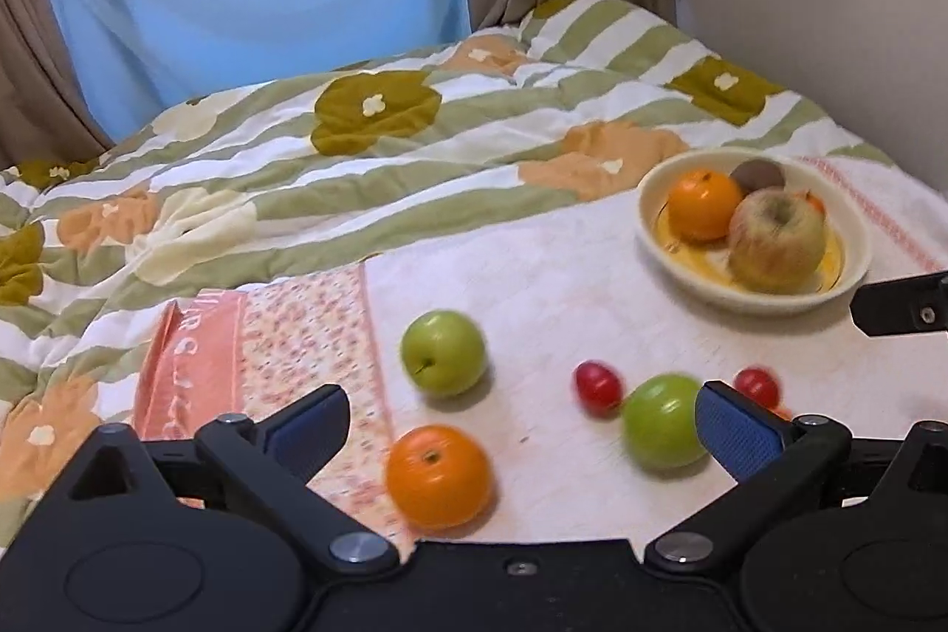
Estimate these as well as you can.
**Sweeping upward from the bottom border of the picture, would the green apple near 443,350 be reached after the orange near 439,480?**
yes

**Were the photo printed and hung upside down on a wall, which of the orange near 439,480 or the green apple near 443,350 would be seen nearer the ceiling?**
the orange

